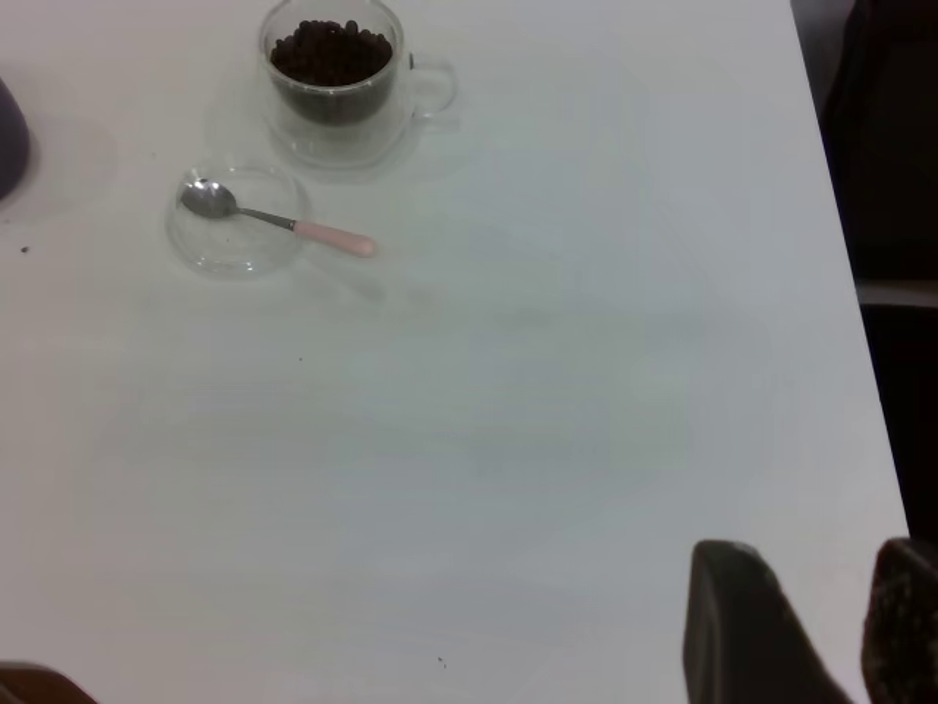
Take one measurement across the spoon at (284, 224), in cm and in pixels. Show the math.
Real size ≈ 12.6 cm
Edges: (184, 191), (373, 254)
Apparent size = √((373 - 184)² + (254 - 191)²) = 199 px
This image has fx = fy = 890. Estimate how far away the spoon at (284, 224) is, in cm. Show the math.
Depth = focal length × real size / apparent size = 890 × 12.6 / 199 = 56.4 cm
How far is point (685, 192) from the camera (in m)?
0.585
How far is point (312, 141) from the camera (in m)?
0.571
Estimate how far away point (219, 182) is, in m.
0.569
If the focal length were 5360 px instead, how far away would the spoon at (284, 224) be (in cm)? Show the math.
Depth = focal length × real size / apparent size = 5360 × 12.6 / 199 = 339.4 cm
